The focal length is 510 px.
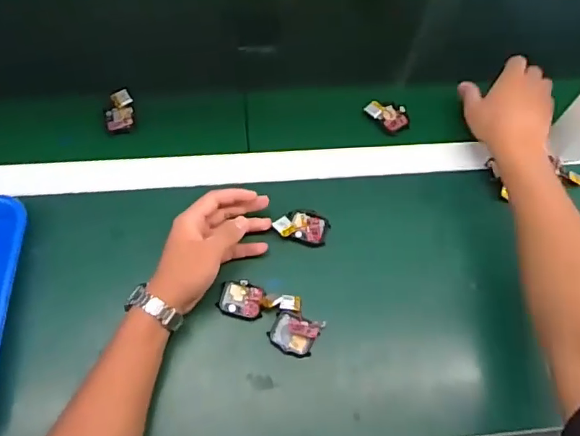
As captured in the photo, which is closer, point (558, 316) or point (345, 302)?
point (558, 316)

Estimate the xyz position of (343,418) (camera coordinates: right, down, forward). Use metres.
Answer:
(0.051, 0.193, 0.489)

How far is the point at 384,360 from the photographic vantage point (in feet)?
1.694

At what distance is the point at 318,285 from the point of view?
21.44 inches

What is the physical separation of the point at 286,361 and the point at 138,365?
0.143 meters

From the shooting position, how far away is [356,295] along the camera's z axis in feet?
1.777

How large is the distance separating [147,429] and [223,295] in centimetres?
14.3

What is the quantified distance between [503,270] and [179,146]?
41.4cm

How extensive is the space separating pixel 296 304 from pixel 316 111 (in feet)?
0.842

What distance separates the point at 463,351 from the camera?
1.749ft

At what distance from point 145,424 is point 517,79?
531mm

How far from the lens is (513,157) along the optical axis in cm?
51.5

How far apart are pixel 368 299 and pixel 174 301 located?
20.3cm

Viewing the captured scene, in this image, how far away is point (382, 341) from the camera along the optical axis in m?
0.524

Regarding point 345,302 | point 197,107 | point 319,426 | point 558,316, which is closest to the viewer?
point 558,316

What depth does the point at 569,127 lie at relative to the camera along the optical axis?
0.584 meters

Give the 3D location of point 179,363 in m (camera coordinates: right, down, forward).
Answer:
(-0.109, 0.143, 0.497)

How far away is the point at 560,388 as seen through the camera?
43.7 cm

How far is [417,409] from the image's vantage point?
49.7 centimetres

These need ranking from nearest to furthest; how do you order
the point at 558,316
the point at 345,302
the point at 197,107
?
the point at 558,316, the point at 345,302, the point at 197,107

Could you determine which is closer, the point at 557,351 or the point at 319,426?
the point at 557,351

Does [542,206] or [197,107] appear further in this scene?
[197,107]

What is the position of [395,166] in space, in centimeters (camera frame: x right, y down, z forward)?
(12.9, -6.3, 61.9)
